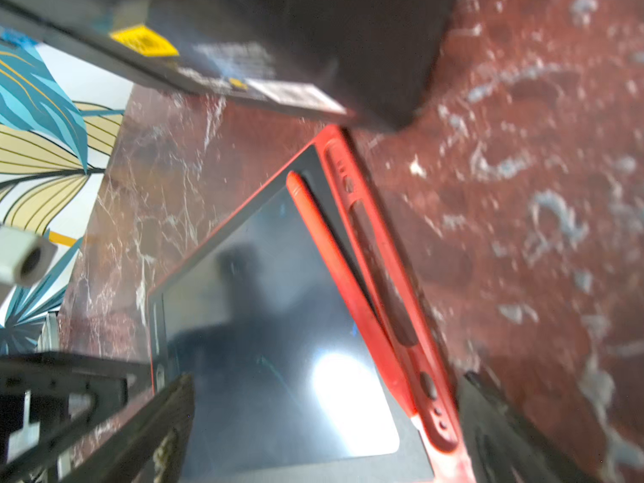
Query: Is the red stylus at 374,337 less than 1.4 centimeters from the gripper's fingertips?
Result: no
